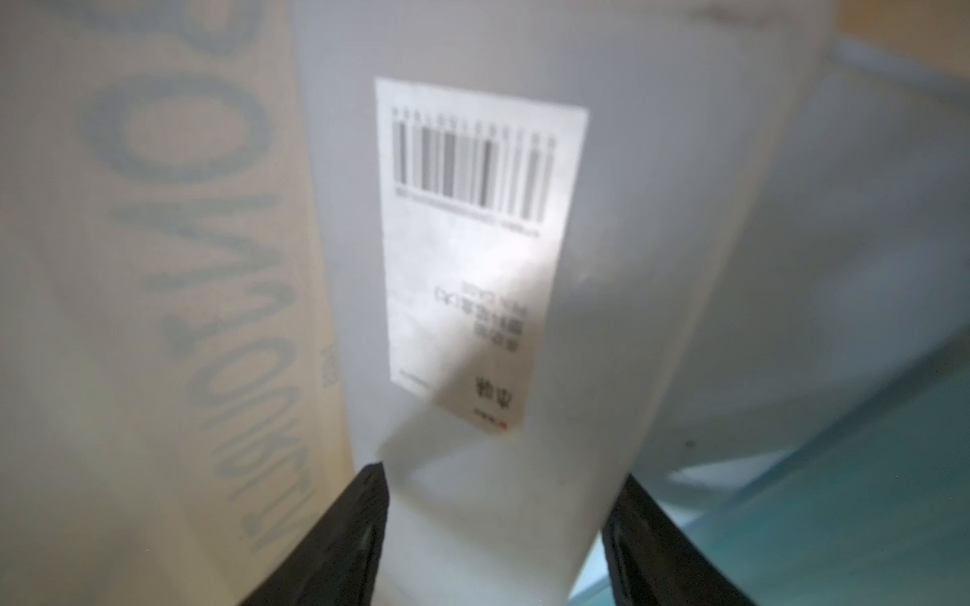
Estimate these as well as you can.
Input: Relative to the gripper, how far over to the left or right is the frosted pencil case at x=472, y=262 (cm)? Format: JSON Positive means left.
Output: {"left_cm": 0.4}
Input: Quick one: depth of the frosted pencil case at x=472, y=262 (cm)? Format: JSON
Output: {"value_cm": 6.8}
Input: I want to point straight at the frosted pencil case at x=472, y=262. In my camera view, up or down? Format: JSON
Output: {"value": "up"}
